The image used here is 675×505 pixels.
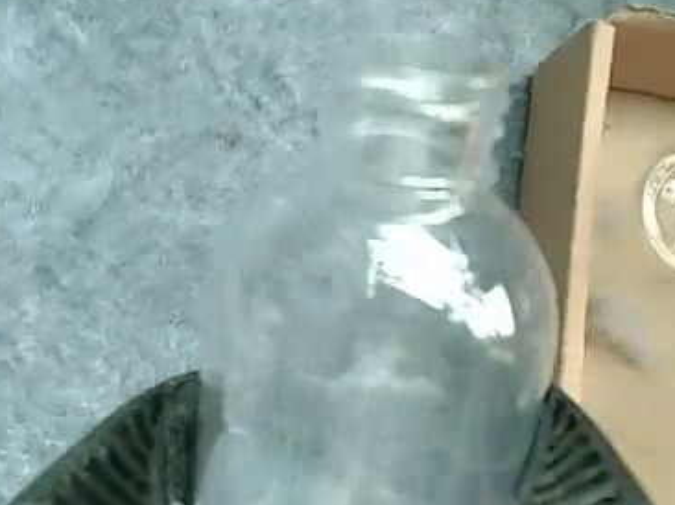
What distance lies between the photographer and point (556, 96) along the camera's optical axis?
0.22 m

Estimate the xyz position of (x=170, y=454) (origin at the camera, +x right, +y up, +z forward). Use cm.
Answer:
(-2.2, -2.7, 11.1)

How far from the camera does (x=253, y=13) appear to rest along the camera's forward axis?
23.1cm

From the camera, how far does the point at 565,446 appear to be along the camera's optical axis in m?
0.11

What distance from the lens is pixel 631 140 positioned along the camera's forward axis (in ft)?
0.81

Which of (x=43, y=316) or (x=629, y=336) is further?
(x=629, y=336)

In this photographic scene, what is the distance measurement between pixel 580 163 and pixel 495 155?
4.3cm

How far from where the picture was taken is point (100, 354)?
21.7 centimetres

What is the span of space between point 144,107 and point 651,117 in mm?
148

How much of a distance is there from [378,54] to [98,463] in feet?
0.54

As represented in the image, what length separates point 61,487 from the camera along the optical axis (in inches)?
3.76

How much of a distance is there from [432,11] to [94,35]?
0.10 meters

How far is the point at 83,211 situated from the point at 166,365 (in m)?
0.05

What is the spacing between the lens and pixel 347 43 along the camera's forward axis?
236 mm

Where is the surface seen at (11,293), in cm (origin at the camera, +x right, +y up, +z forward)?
(-8.4, -1.1, 21.4)

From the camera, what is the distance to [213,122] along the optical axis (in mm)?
227

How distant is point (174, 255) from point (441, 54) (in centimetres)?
9.6

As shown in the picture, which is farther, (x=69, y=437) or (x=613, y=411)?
(x=613, y=411)

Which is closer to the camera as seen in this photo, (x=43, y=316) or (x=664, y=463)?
(x=43, y=316)

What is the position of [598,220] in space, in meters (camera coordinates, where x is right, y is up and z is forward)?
(0.076, 0.009, 0.244)

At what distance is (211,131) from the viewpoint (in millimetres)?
227
